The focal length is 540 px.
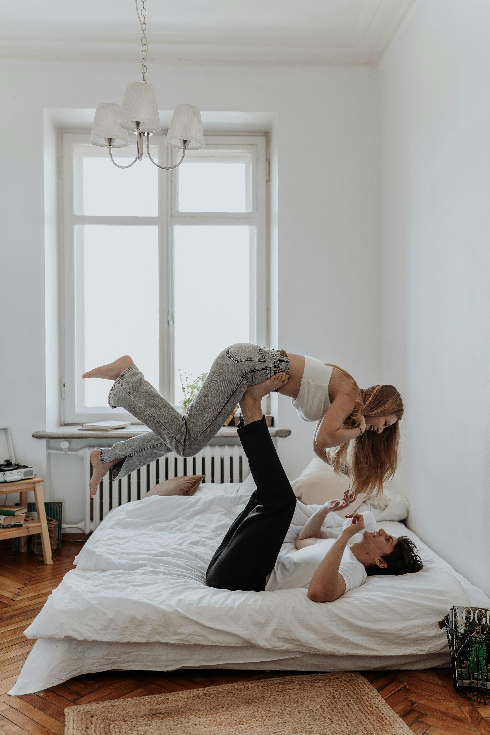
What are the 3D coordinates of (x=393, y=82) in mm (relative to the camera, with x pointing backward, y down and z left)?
(-3596, -1895, -986)

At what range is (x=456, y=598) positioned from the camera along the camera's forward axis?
209 centimetres

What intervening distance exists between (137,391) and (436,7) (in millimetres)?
2555

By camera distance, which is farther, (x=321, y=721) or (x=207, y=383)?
(x=207, y=383)

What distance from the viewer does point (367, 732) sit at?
1.69 meters

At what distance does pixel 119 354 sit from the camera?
4.19 meters

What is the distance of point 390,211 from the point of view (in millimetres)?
3660

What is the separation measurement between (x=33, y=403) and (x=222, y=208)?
6.61 feet

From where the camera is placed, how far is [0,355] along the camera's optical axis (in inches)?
149

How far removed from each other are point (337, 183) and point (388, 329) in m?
1.12

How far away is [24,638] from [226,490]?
147 cm

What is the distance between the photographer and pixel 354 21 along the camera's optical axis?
3434 mm

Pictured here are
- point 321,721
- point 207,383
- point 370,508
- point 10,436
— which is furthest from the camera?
point 10,436

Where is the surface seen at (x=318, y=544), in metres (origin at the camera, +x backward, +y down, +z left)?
(-2.34, 0.77, -0.32)

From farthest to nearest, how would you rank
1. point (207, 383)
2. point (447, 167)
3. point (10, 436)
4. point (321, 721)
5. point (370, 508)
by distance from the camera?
point (10, 436)
point (370, 508)
point (447, 167)
point (207, 383)
point (321, 721)

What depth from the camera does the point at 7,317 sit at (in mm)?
3787

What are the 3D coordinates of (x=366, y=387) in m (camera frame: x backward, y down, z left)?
(-3.90, 0.15, -0.88)

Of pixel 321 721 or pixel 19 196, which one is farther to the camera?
pixel 19 196

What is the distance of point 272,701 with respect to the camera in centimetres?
184

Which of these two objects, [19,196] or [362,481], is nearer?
[362,481]

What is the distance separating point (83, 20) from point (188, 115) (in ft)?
4.80

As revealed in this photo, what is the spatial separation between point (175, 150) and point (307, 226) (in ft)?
4.04

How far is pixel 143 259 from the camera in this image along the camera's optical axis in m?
4.16
